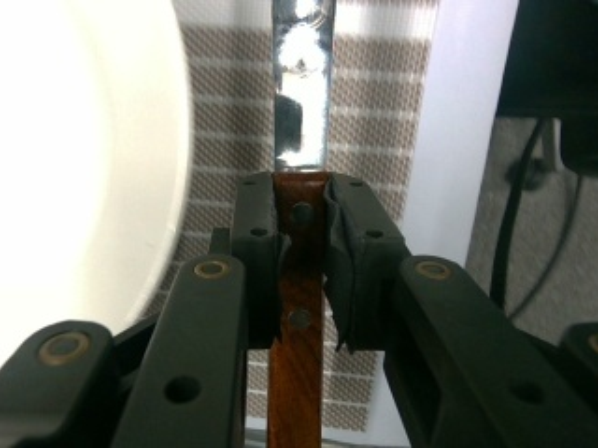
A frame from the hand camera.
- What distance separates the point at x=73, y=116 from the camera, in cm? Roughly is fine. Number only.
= 14
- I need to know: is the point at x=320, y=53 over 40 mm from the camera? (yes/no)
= Yes
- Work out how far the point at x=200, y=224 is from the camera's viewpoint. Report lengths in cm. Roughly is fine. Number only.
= 15
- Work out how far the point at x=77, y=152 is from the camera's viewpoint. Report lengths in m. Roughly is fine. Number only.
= 0.14
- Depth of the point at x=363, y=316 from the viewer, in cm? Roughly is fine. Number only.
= 8
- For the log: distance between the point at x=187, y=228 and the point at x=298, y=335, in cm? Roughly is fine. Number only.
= 7
